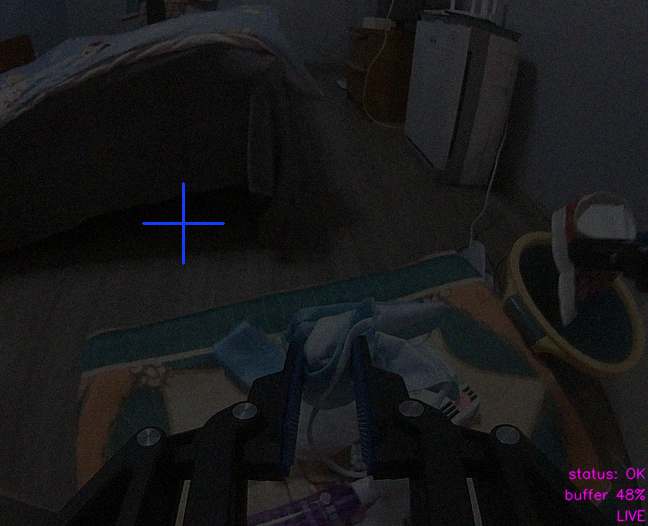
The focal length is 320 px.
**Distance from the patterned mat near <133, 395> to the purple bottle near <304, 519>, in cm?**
20.6 centimetres

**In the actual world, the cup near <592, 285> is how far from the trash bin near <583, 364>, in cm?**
18.7 centimetres

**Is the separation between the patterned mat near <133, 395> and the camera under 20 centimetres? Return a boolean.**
false

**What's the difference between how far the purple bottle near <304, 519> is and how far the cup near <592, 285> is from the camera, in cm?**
3.1 centimetres

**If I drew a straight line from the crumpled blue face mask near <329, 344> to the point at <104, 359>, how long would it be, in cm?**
30.4 centimetres

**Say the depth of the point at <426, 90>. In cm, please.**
99.8 centimetres

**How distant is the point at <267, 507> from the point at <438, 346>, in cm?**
23.4 centimetres

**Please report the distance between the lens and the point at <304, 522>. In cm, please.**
17.6 centimetres

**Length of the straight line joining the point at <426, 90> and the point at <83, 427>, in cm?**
127.4 centimetres

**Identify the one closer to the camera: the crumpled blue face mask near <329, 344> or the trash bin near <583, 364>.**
the crumpled blue face mask

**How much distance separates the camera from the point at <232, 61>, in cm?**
54.3 centimetres

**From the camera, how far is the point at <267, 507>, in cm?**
20.4 centimetres

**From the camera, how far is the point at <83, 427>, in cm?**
22.4 centimetres

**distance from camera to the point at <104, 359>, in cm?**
28.2 centimetres

